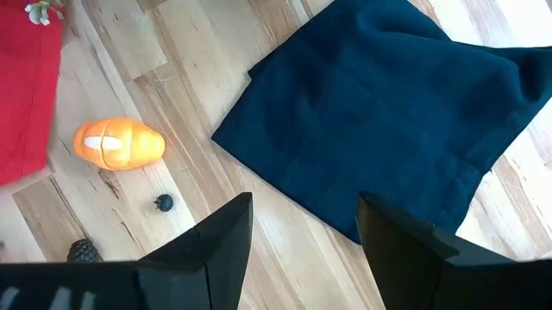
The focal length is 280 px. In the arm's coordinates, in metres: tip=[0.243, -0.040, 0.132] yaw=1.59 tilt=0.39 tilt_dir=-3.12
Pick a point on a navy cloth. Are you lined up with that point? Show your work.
Navy cloth: pixel (382, 110)
Going straight down, the gripper lands at: (293, 181)
Offset right in the image ≈ 0.078 m
Offset up in the image ≈ 0.064 m
Image right, in the arm's axes = (cos(yaw), sin(yaw)) = (cos(1.59), sin(1.59)) = (-0.019, 1.000)
Image up, in the arm's axes = (-sin(yaw), cos(yaw)) = (-1.000, -0.019)
Move = offset right · image right + offset up · image up = 0.078 · (-0.019, 1.000) + 0.064 · (-1.000, -0.019) = (-0.065, 0.077) m
Target = tip + move = (0.243, -0.040) + (-0.065, 0.077) = (0.178, 0.037) m
Length of the move = √((-0.065)² + 0.077²) = 0.101 m
Lined up (within 0.02 m)? 0.101 ≥ 0.02, so no
